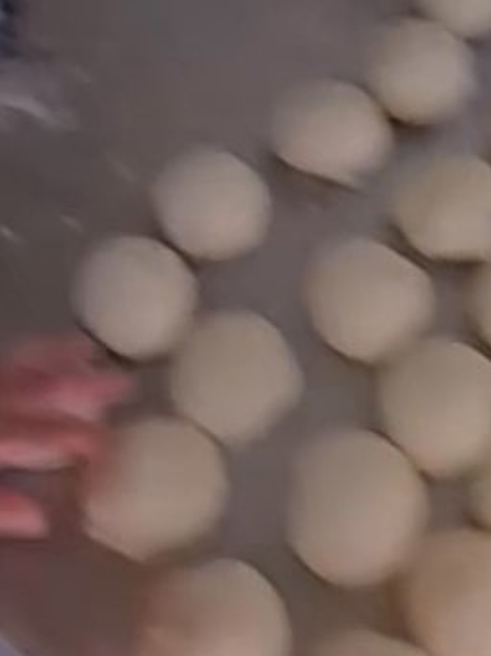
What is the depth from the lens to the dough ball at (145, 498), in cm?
60.6
